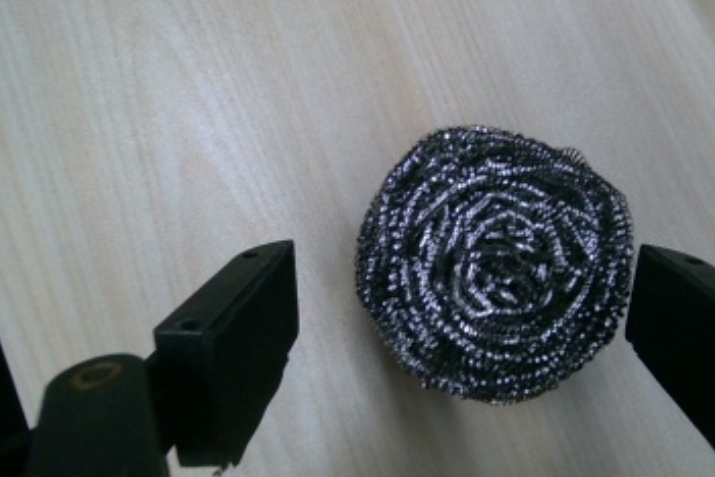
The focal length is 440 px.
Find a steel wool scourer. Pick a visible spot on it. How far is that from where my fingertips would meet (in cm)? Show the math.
Where the fingertips would meet: at (453, 257), depth ≈ 11.2 cm
Steel wool scourer: at (496, 263), depth ≈ 8.6 cm
Forward = object depth - fingertip depth = 8.6 - 11.2 = -2.6 cm
Right of the fingertips ≈ 0.6 cm
Down from the fingertips ≈ 0.0 cm
Distance = √(forward² + right² + down²) = √((-2.6)² + 0.6² + 0.0²) = 2.7 cm
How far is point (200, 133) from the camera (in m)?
0.127
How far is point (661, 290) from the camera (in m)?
0.083
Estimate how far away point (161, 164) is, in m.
0.127
